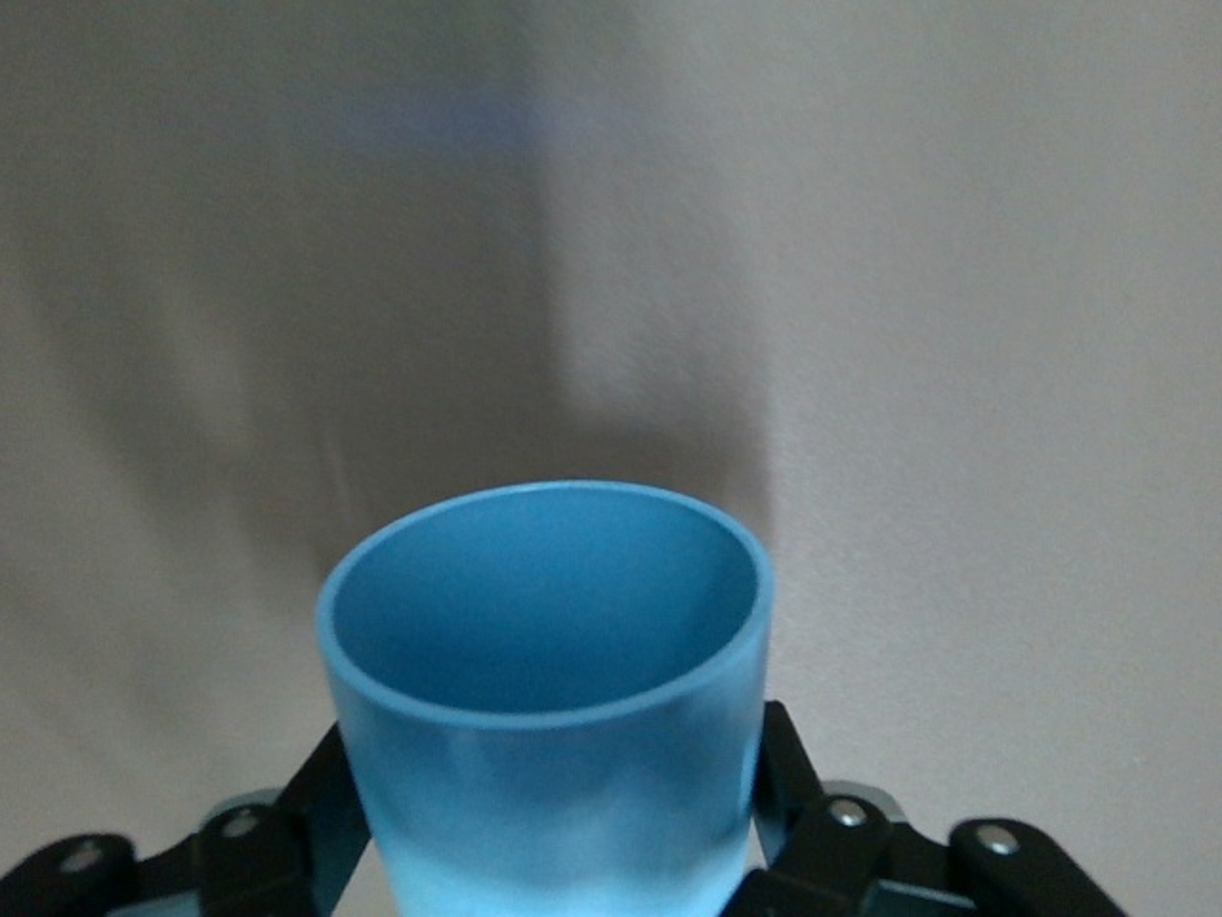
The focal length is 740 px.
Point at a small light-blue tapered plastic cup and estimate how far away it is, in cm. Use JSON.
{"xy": [545, 650], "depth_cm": 17.1}
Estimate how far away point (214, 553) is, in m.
0.18
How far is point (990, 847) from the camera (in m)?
0.10
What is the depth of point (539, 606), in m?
0.17
